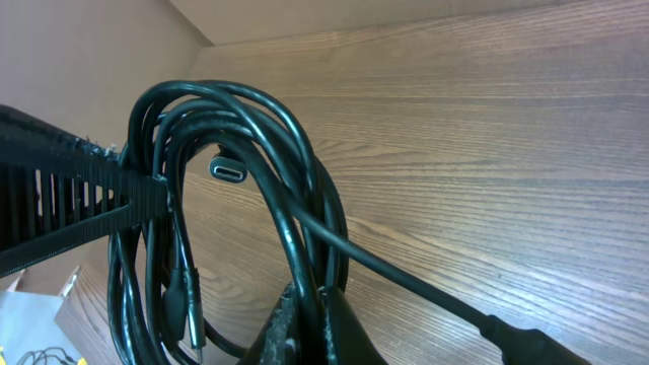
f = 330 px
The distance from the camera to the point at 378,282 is 43.4 centimetres.
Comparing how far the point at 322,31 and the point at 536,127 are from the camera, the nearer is the point at 536,127.
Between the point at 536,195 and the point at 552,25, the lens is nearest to the point at 536,195.
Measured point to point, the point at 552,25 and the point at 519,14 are 5.3 centimetres apart.
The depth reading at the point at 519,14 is 49.1 centimetres.
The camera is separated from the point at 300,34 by 75.0 centimetres.
